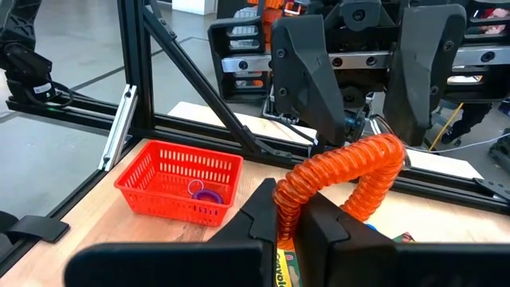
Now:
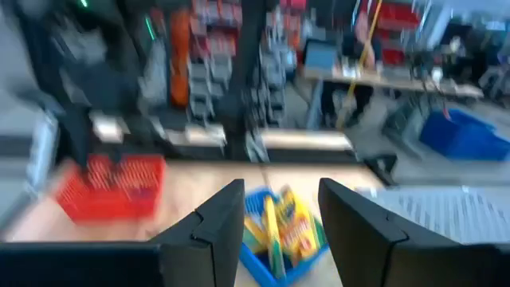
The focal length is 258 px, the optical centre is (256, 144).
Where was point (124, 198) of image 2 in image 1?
[190, 202]
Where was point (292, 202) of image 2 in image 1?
hidden
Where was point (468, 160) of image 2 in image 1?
out of view
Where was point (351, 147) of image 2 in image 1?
[483, 180]
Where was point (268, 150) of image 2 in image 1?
hidden
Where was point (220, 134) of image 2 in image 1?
[308, 135]
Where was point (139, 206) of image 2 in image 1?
[206, 215]
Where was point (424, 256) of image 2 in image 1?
on the gripper
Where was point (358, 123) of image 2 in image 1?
[460, 142]
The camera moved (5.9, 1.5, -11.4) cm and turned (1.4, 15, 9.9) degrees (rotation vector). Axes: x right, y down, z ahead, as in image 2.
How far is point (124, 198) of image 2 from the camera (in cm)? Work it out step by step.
In image 1: (190, 202)
Lens distortion: small
Without the rotation = (190, 202) rotated by (-1.4, -15, -9.9) degrees = (124, 233)
Disparity in y = 233 - 198 = 35 px
Pixels from centre = 233 - 144 = 89 px
Depth = (focal length * move down - pixels from centre * move ahead) / disparity = (258 * 1.5 - 89 * (-11.4)) / 35 = (387 - (-1014.6)) / 35 = 1401.6 / 35 = 40.0 cm
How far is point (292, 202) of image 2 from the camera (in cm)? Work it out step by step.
In image 1: hidden, so can't triangulate
Depth by eye ≈ 41.9 cm
